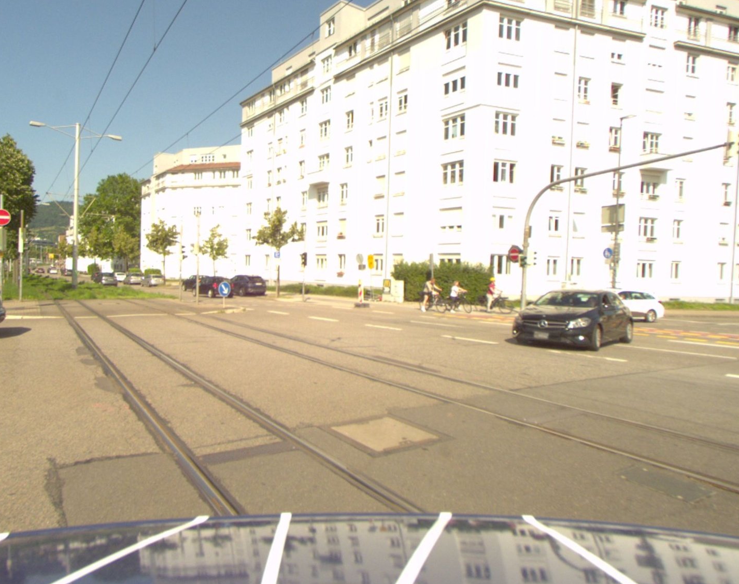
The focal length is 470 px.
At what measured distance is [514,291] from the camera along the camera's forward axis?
30532mm

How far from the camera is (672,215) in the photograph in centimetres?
3581

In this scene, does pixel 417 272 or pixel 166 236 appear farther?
pixel 166 236

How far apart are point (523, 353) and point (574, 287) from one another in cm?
1895

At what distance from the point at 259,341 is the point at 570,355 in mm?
7309

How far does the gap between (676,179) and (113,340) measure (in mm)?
37513

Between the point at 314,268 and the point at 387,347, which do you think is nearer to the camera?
the point at 387,347

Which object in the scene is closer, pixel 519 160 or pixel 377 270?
pixel 519 160

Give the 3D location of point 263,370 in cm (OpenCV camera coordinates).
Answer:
(-190, 137, 803)

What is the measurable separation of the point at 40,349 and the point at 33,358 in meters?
0.68

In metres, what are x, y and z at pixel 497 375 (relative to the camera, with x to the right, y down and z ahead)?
(2.07, 1.43, 8.66)

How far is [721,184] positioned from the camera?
37775 mm

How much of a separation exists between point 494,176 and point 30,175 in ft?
99.7

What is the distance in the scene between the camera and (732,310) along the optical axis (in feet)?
118

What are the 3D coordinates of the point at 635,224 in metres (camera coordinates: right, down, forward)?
(16.82, -4.46, 34.36)

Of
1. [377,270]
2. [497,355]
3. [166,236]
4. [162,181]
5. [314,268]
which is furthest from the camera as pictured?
[162,181]

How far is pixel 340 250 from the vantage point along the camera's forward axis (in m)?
38.2

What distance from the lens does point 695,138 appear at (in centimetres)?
3639

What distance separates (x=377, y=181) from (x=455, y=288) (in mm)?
13569

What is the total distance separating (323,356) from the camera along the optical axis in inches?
377

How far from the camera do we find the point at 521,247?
30379 millimetres

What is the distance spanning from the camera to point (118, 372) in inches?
284

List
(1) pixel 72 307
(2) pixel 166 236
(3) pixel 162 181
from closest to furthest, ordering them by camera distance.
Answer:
1. (1) pixel 72 307
2. (2) pixel 166 236
3. (3) pixel 162 181
